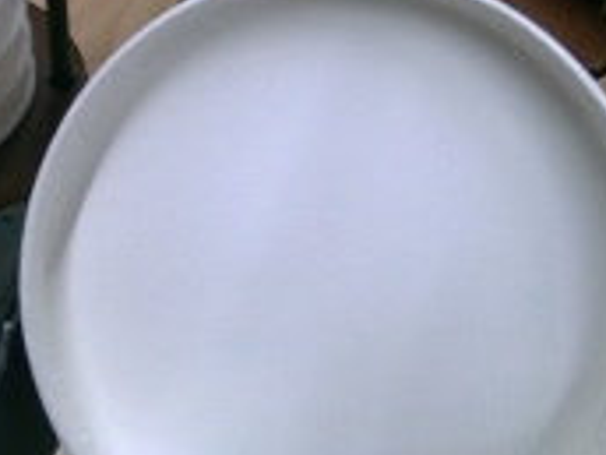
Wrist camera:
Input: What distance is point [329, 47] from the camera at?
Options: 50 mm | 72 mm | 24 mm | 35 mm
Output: 72 mm
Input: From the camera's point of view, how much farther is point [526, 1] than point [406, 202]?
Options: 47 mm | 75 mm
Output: 75 mm
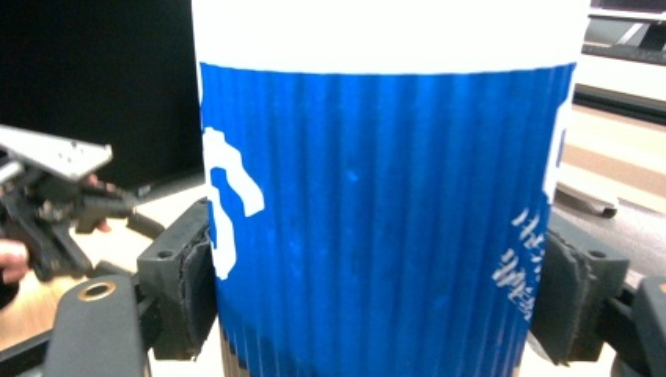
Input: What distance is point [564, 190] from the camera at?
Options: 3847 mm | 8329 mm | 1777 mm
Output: 1777 mm
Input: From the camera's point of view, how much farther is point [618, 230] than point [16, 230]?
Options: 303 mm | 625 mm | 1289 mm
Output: 1289 mm
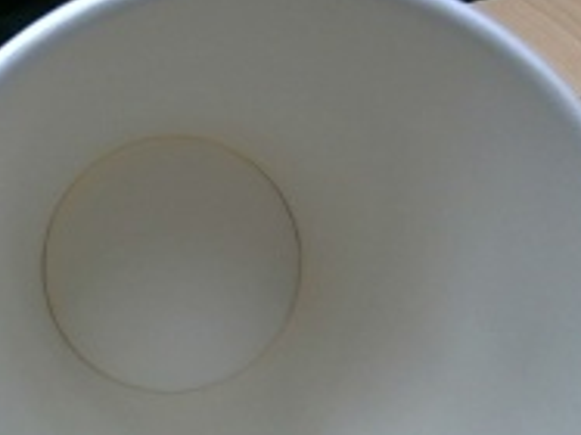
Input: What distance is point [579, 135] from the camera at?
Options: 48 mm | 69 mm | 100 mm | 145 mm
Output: 69 mm
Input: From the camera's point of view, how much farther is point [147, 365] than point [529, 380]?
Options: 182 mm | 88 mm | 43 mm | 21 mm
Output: 43 mm
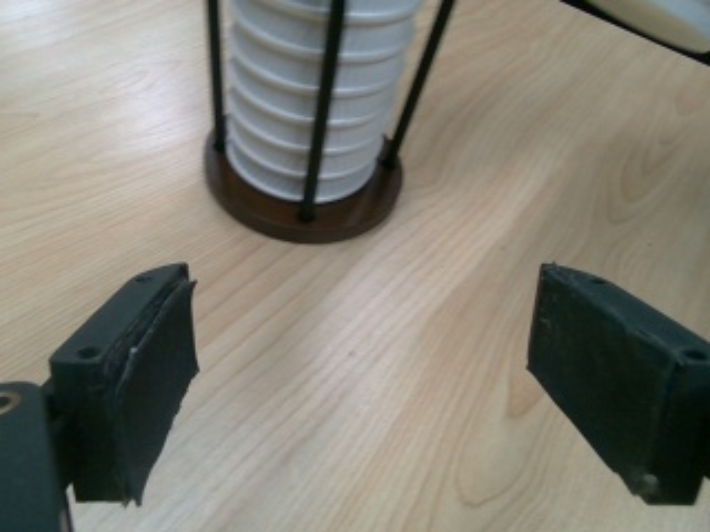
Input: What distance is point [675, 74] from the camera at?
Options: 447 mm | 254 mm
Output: 447 mm
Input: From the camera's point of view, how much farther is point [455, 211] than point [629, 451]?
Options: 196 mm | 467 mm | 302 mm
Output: 196 mm
